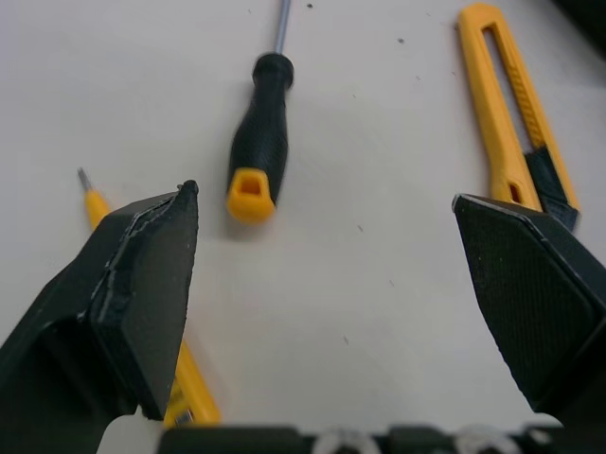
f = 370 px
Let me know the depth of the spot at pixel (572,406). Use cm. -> About 6.1cm
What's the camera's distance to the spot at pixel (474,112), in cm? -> About 20.1cm
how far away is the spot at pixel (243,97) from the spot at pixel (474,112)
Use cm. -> About 12.4cm
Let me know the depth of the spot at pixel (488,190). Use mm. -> About 178mm
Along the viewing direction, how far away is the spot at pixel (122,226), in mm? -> About 68mm
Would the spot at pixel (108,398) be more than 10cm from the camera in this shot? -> No
